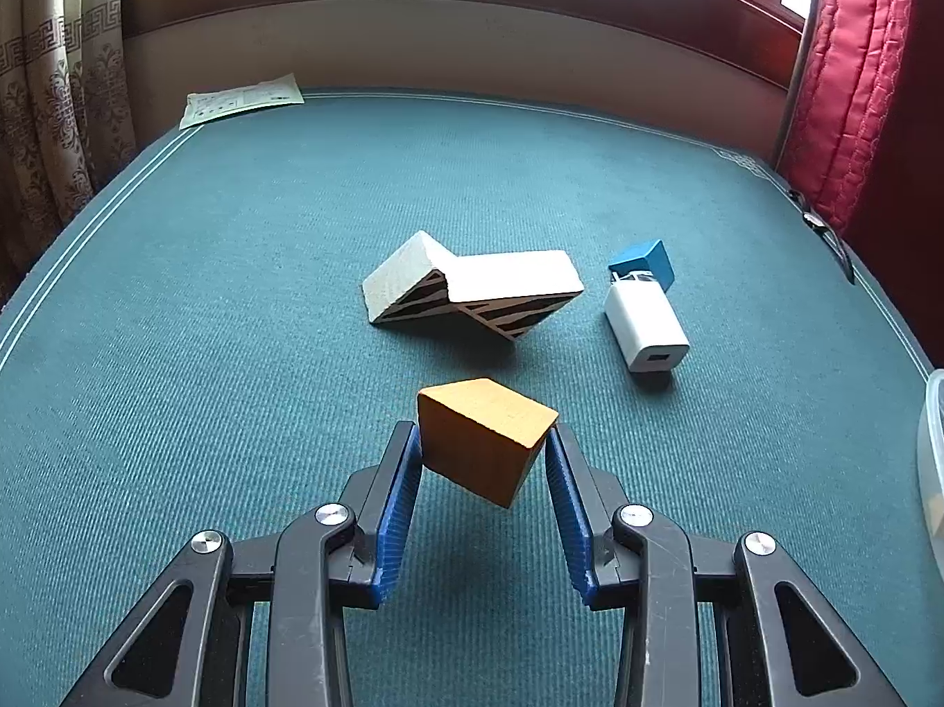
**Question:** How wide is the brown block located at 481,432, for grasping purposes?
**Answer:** Somewhere near 3.1 centimetres.

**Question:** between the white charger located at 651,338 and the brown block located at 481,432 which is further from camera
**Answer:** I think the white charger.

